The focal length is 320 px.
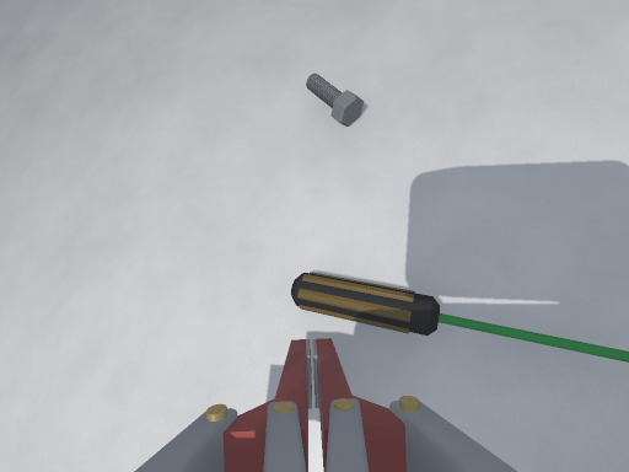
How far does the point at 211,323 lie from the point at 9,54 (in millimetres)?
398

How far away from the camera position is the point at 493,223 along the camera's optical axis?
141mm

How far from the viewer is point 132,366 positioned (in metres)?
0.17

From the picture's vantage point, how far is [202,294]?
0.556 ft

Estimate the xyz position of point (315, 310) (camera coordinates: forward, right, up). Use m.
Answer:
(0.138, 0.000, -0.032)

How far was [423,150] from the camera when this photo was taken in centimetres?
16.3

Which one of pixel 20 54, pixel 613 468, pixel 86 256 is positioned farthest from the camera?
pixel 20 54

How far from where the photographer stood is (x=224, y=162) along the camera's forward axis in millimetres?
198

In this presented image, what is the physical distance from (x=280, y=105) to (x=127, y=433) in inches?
7.66

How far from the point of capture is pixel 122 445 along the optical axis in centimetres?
15.2

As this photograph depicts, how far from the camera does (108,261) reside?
19.6 cm

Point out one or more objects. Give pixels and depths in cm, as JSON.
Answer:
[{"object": "bolt", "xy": [337, 100], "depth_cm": 17.0}, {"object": "screwdriver", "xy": [409, 311], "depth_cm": 12.2}]

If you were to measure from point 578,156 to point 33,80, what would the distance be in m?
0.43

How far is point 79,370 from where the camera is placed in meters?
0.17

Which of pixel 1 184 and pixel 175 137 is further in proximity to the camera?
pixel 1 184

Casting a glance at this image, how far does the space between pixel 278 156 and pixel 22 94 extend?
0.29 metres

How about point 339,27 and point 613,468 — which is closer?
point 613,468

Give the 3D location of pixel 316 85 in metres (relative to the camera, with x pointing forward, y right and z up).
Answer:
(0.183, 0.001, 0.085)
